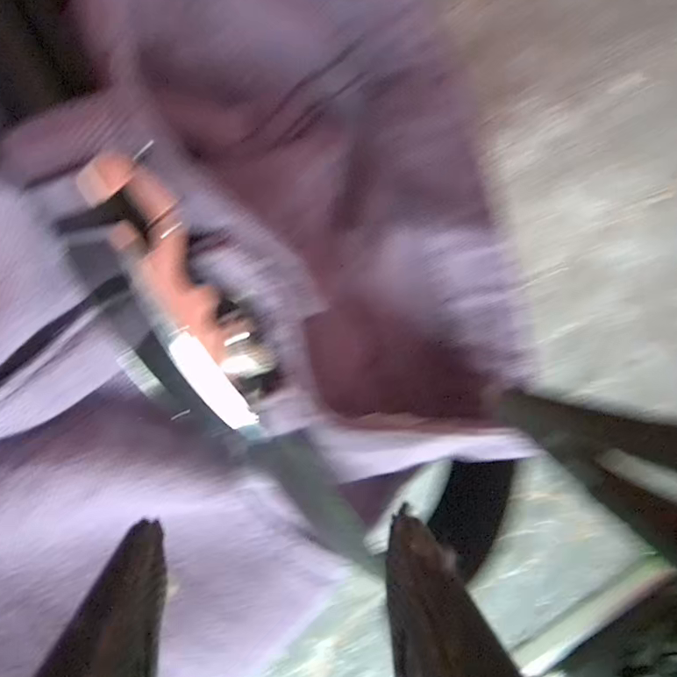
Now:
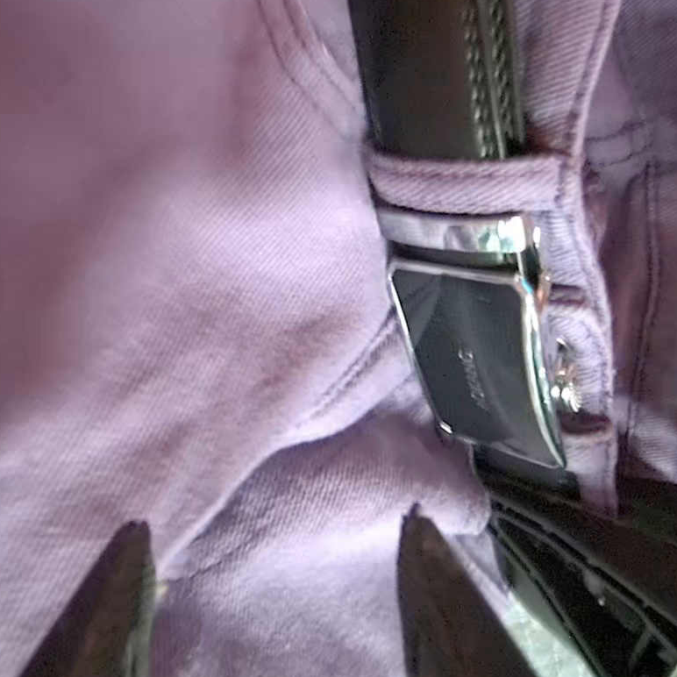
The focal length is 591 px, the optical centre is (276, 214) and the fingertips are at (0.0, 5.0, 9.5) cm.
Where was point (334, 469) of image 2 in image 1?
[39, 458]
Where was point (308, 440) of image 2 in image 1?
[12, 434]
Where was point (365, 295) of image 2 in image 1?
[21, 280]
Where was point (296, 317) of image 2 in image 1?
out of view
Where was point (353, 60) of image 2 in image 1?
out of view
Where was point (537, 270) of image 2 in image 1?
[144, 217]
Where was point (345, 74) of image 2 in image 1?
out of view
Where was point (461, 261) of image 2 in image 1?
[94, 223]
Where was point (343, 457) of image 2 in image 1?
[52, 445]
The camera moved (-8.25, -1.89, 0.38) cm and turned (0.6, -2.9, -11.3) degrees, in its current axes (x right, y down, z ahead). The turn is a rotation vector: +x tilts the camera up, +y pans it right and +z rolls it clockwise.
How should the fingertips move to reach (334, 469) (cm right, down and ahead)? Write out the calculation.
Match in image 1: (39, 458)
Lens distortion: small
Corrected for the turn = (39, 458) rotated by (-0.6, 2.9, 11.3) degrees = (29, 413)
Disparity in x = 29 - 334 = -305 px
Pixels from centre = 29 - 276 = -247 px
Depth = (focal length * move right - pixels from centre * move ahead) / disparity = (591 * (-8.25) - (-247) * 0.38) / (-305) = (-4875.75 - (-93.86)) / (-305) = -4781.89 / (-305) = 15.7 cm
Right of the camera ~ 1.5 cm
Down from the camera ~ 6.4 cm
Offset = (right, down, depth) - fingertips = (1.5, 6.4, 15.7) - (0.0, 5.0, 9.5) = (1.5, 1.4, 6.2) cm
Between the fingers? no
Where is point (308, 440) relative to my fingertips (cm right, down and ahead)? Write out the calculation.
Match in image 1: (12, 434)
Lens distortion: small
Corrected for the turn = (12, 434) rotated by (-0.6, 2.9, 11.3) degrees = (9, 384)
Disparity in x = 9 - 308 = -299 px
Pixels from centre = 9 - 276 = -267 px
Depth = (focal length * move right - pixels from centre * move ahead) / disparity = (591 * (-8.25) - (-267) * 0.38) / (-299) = (-4875.75 - (-101.46)) / (-299) = -4774.29 / (-299) = 16.0 cm
Right of the camera ~ 0.9 cm
Down from the camera ~ 5.7 cm
Offset = (right, down, depth) - fingertips = (0.9, 5.7, 16.0) - (0.0, 5.0, 9.5) = (0.9, 0.7, 6.5) cm
Between the fingers? no
